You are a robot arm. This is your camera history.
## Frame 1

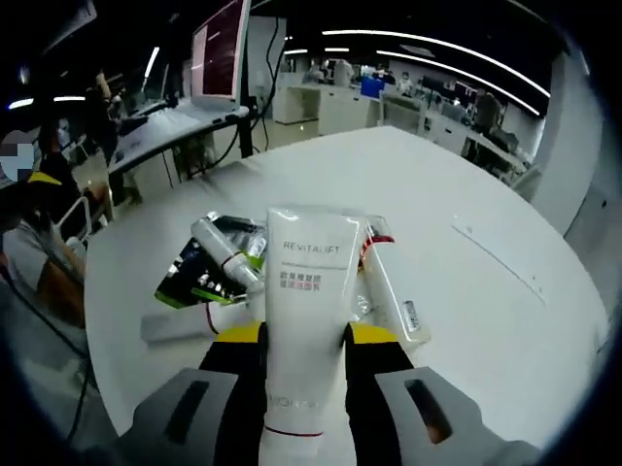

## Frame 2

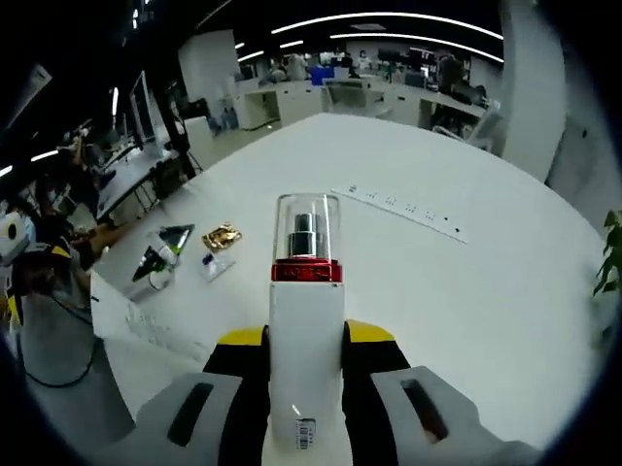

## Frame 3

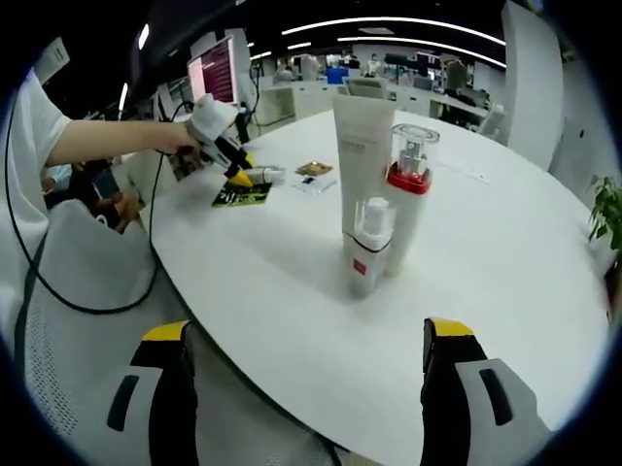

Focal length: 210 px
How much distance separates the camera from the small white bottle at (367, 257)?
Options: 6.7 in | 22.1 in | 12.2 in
6.7 in
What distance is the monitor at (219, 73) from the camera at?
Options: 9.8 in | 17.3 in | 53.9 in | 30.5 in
17.3 in
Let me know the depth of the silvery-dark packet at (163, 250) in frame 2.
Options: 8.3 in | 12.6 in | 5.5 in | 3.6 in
12.6 in
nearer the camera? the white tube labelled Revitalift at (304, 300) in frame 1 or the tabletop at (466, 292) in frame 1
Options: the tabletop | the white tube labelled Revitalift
the white tube labelled Revitalift
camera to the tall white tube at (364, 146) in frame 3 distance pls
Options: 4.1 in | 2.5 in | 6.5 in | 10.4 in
6.5 in
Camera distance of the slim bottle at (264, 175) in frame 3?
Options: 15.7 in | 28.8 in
15.7 in
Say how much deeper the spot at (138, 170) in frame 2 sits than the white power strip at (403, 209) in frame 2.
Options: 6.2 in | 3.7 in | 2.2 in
2.2 in
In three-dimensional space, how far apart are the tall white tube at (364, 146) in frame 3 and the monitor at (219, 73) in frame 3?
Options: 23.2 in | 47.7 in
23.2 in
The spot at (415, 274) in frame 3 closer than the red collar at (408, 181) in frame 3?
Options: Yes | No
No
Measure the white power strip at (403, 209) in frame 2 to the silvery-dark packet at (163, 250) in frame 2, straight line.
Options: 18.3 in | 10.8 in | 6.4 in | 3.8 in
18.3 in
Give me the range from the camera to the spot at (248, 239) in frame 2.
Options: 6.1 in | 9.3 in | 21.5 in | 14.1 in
14.1 in
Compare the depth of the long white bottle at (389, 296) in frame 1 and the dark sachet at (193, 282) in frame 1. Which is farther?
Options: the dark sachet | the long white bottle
the dark sachet
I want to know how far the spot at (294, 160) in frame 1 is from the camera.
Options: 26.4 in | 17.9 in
17.9 in
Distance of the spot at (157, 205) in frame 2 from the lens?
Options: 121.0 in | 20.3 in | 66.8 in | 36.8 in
20.3 in
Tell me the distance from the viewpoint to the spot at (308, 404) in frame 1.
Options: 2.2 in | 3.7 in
3.7 in
